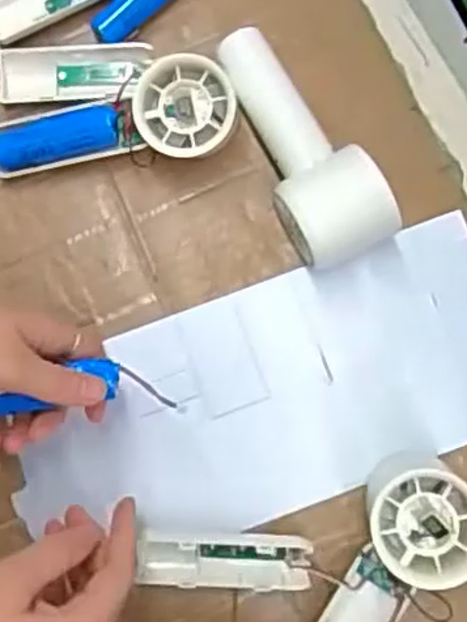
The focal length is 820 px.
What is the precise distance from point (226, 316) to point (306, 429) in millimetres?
79

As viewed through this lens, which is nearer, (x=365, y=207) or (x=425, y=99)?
(x=365, y=207)

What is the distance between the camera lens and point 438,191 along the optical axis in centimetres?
50.6

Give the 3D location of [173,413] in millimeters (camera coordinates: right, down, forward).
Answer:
(-36, 58, 486)

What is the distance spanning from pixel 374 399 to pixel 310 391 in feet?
0.123

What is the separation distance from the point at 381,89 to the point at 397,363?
17.1cm

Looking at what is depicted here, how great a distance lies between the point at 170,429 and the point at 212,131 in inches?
6.84

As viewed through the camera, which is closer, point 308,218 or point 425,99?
point 308,218

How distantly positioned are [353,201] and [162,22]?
0.552 feet

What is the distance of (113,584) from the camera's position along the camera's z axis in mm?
411

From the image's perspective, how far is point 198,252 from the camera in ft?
1.622

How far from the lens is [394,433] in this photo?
1.613 feet

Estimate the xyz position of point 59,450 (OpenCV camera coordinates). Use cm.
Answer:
(-10.0, 7.8, 47.9)

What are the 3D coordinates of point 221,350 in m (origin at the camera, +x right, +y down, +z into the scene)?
(-0.007, 0.022, 0.489)

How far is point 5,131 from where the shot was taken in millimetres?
469

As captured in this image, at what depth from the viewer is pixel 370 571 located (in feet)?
1.522

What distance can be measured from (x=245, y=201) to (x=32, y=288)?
0.456 feet

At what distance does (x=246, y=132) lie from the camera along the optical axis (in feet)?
1.615

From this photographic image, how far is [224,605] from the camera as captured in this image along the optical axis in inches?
18.86

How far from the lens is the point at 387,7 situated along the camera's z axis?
515 mm
